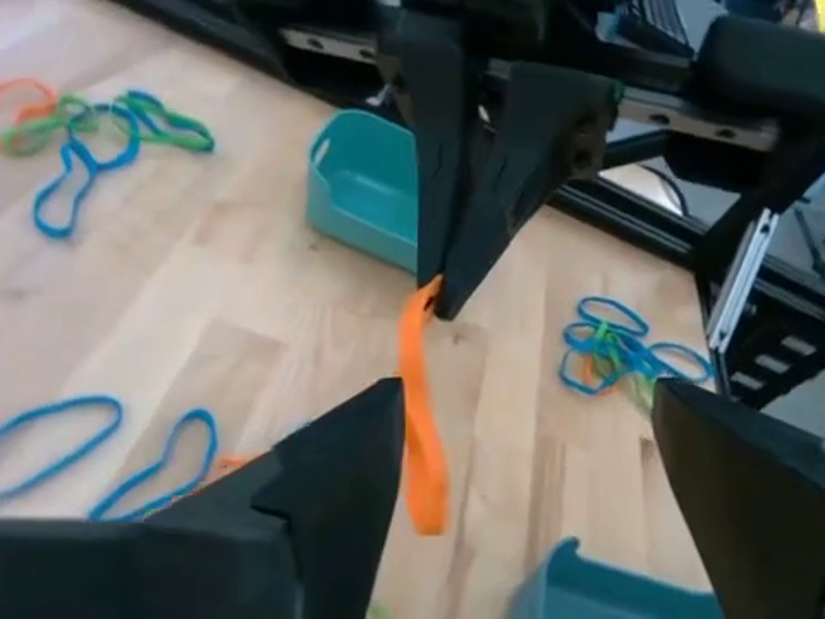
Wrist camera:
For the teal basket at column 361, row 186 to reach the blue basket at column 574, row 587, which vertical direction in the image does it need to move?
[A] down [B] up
A
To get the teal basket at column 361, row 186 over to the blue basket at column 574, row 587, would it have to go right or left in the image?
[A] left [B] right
B
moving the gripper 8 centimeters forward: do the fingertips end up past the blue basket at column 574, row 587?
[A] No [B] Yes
A
